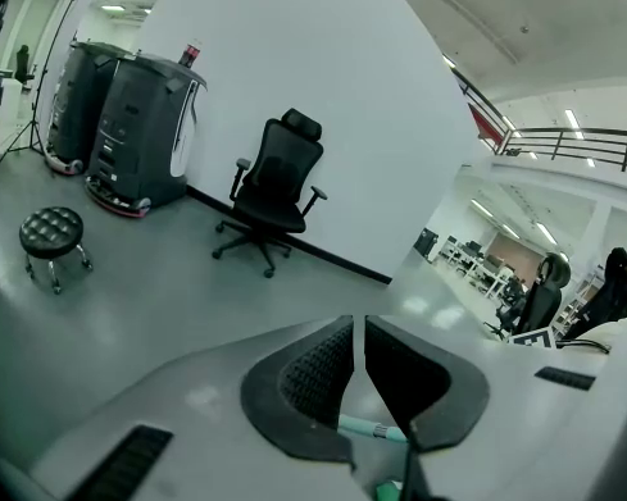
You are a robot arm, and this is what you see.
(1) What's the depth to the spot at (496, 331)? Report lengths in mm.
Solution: 2499 millimetres
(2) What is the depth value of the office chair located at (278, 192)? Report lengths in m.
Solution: 1.588 metres
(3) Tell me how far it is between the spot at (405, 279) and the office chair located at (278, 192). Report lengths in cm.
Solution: 217.4 centimetres
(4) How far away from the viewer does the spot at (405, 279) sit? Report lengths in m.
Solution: 2.654 metres
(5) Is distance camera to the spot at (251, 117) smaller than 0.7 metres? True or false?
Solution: false
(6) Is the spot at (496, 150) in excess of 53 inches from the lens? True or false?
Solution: true
